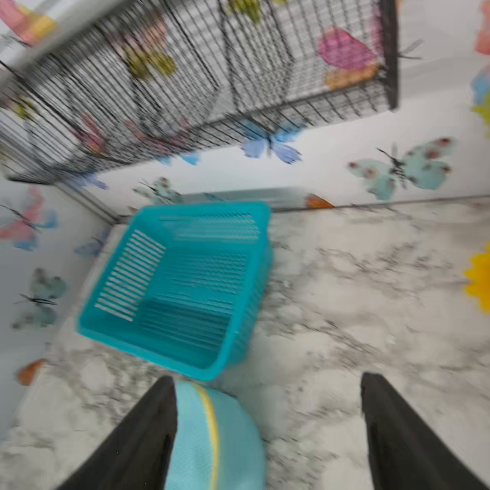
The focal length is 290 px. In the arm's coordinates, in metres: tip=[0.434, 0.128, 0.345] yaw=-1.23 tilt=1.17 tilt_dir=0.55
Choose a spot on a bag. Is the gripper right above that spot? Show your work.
Bag: pixel (213, 438)
Spot straight below the gripper: (391, 448)
Gap right in the picture ≈ -0.158 m
Gap up in the picture ≈ 0.005 m
Picture right, in the arm's axes = (cos(yaw), sin(yaw)) = (cos(-1.23), sin(-1.23)) = (0.334, -0.942)
Picture up, in the arm's axes = (-sin(yaw), cos(yaw)) = (0.942, 0.334)
Move = gap right × picture right + gap up × picture up = -0.158 × (0.334, -0.942) + 0.005 × (0.942, 0.334) = (-0.048, 0.151) m
New position = tip + move = (0.434, 0.128) + (-0.048, 0.151) = (0.386, 0.279) m
Length of the move = √((-0.048)² + 0.151²) = 0.158 m
Lined up (within 0.02 m)? 0.158 ≥ 0.02, so no
